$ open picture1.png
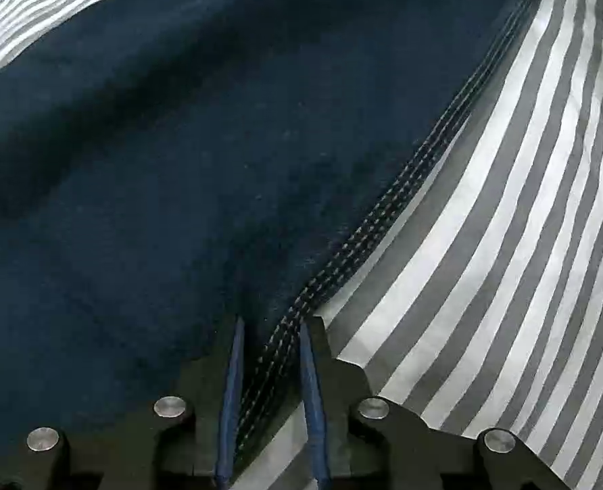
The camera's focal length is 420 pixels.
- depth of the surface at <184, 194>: 14.3cm
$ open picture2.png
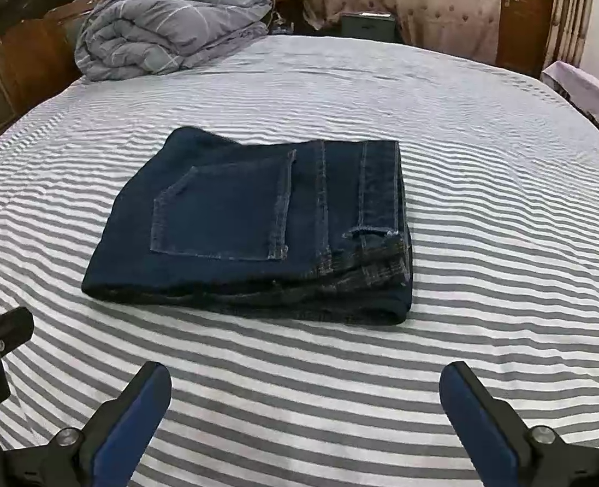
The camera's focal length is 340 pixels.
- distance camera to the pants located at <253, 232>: 33.0cm
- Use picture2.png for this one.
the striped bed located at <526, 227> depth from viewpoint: 37.4cm
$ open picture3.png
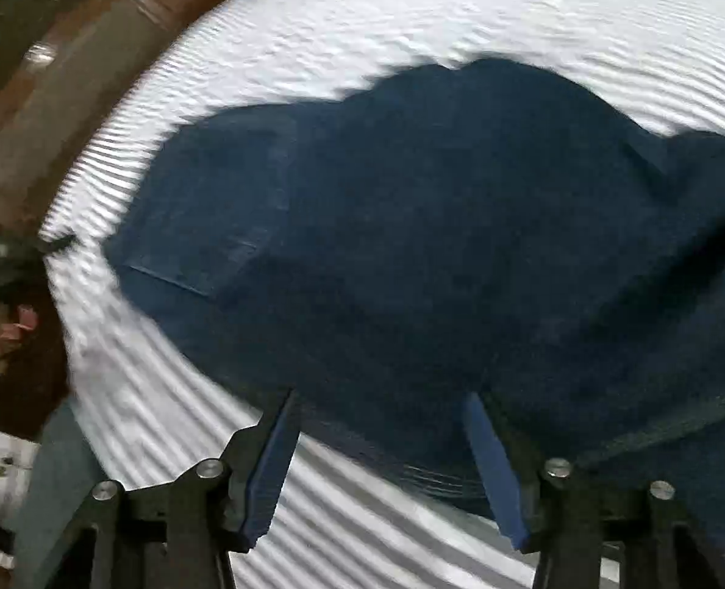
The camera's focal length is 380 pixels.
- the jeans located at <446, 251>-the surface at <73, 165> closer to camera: The jeans located at <446, 251>
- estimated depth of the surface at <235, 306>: 22.7cm
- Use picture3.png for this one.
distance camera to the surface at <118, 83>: 77.6cm
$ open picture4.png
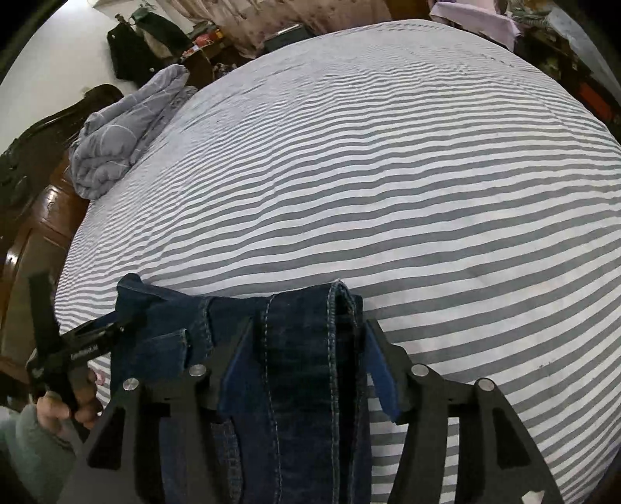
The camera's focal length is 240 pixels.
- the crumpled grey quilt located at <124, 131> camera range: 65.0cm
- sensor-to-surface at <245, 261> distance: 20.9cm
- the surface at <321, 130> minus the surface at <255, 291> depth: 7.5cm
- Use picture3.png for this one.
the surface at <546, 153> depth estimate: 16.5cm
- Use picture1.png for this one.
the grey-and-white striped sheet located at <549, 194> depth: 14.2cm
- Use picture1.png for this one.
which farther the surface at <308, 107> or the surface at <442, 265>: The surface at <308, 107>
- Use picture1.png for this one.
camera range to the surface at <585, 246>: 13.3cm
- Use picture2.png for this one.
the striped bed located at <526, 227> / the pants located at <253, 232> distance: 35.2cm
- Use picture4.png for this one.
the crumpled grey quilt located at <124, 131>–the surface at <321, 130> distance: 95.5cm
